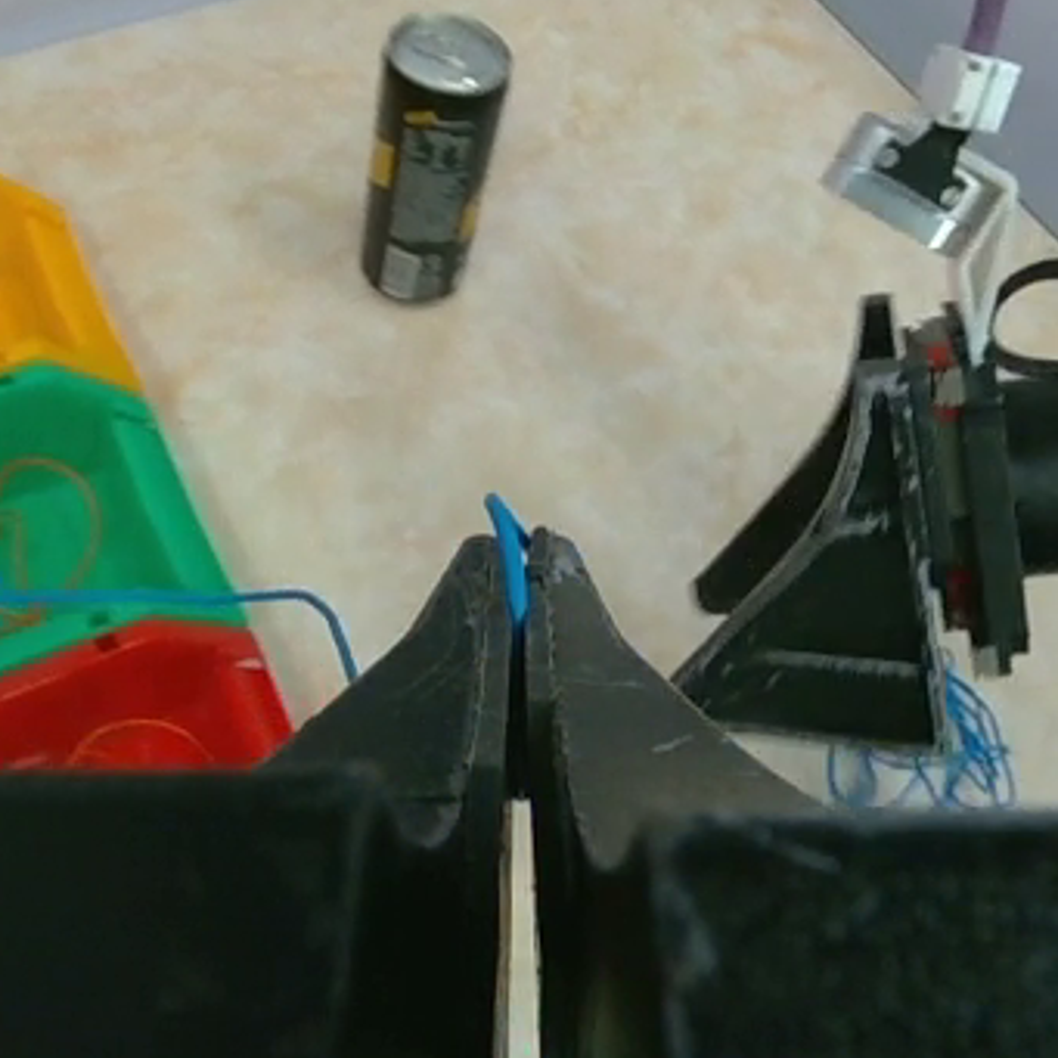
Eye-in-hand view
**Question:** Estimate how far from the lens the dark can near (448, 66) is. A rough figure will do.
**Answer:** roughly 52 cm

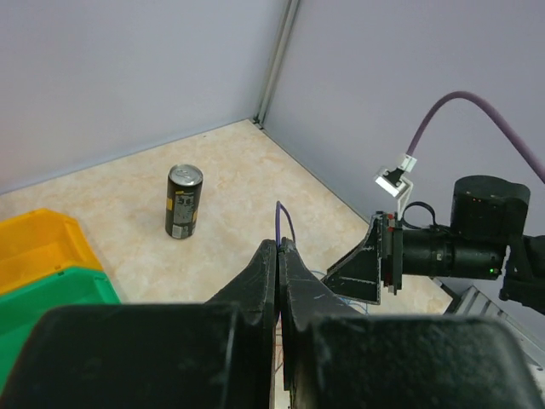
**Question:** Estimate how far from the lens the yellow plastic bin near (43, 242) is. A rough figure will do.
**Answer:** roughly 54 cm

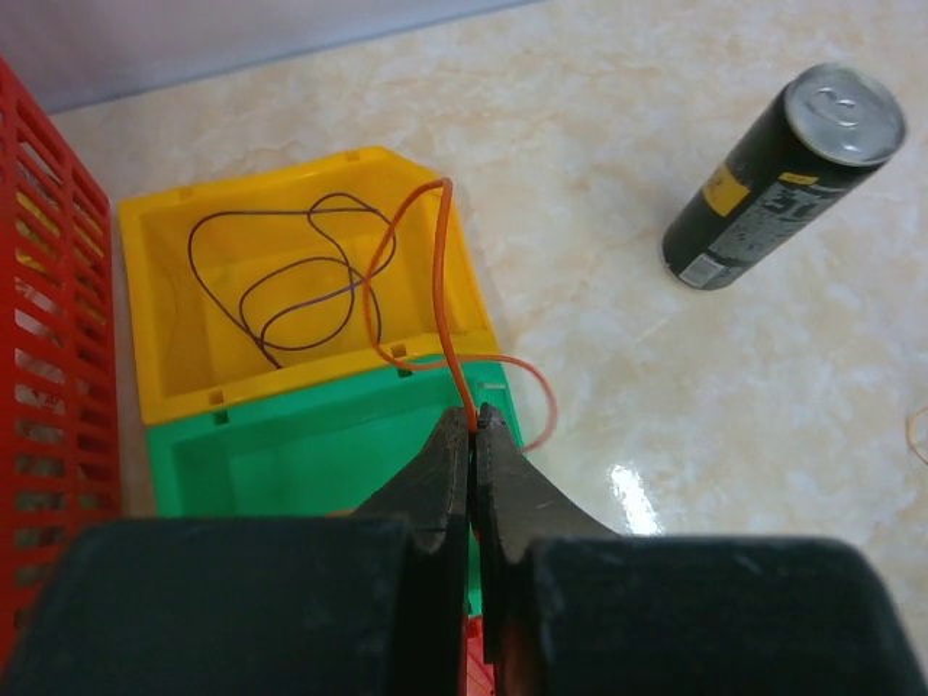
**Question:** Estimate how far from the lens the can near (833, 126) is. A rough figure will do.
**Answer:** roughly 25 cm

